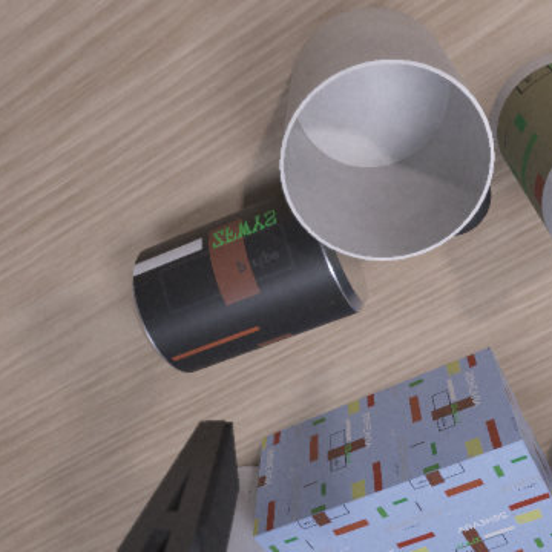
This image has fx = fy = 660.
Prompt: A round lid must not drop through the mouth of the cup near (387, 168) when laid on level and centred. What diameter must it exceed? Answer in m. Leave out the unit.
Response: 0.081

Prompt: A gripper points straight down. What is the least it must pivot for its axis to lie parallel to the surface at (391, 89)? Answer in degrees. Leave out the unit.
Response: 90

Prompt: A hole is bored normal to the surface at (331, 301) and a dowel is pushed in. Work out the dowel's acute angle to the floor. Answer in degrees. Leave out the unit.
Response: 75

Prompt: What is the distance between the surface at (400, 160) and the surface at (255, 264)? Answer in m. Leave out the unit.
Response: 0.101

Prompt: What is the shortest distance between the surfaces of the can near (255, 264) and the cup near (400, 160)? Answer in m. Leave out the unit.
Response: 0.007

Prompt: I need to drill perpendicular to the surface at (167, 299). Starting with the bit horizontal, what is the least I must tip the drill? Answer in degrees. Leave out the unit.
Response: 54

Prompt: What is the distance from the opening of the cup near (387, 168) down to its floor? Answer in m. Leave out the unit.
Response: 0.097

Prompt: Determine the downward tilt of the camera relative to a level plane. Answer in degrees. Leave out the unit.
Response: 58

